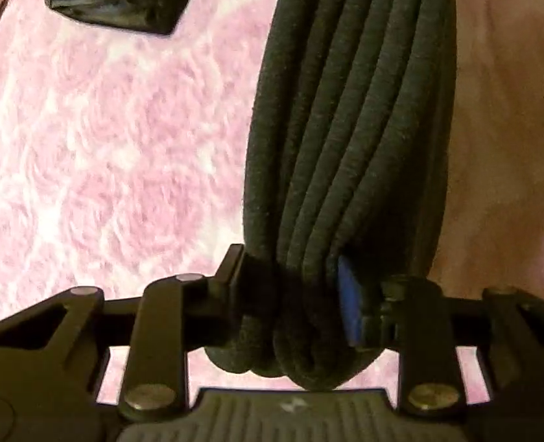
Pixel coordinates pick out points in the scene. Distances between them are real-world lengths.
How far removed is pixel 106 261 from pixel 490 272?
0.390 m

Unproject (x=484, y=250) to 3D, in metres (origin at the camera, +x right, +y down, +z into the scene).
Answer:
(0.151, 0.025, 0.322)

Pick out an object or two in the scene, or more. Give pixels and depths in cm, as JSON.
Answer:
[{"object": "pink rose-patterned blanket", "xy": [95, 143], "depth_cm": 56.3}, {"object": "folded dark-grey fleece garment", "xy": [361, 65], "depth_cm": 10.9}]

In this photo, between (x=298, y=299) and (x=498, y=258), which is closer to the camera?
(x=298, y=299)

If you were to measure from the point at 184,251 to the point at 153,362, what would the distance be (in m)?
0.392

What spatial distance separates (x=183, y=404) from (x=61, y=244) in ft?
1.798

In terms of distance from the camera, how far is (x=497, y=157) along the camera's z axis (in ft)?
1.086

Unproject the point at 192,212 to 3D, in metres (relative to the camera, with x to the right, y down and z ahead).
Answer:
(-0.078, -0.007, 0.468)

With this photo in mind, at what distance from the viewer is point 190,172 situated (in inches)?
18.82

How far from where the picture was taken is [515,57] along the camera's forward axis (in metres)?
0.339

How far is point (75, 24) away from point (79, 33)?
28mm

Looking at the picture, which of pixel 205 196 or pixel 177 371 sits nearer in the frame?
pixel 177 371

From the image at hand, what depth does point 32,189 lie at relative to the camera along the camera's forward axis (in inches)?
24.02

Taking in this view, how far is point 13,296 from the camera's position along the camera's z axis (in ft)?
1.920

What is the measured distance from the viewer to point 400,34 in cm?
10.4

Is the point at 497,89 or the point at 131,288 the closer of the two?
the point at 497,89

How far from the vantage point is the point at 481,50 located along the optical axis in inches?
14.01

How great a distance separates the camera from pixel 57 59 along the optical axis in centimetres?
65.5
